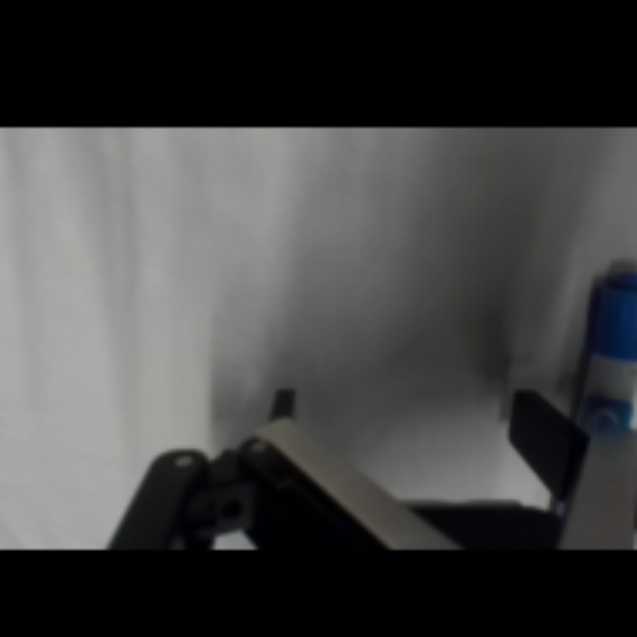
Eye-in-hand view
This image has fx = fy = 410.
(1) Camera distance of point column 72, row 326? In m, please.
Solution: 0.166
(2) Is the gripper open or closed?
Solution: The gripper is open, with its fingers spread apart.
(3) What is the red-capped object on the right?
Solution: There's no red cap on the right; the object there has a blue top, with a white band below it.
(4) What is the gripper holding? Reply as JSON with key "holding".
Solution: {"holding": null}
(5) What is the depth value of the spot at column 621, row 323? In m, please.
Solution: 0.136
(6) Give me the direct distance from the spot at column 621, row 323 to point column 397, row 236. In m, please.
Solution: 0.081
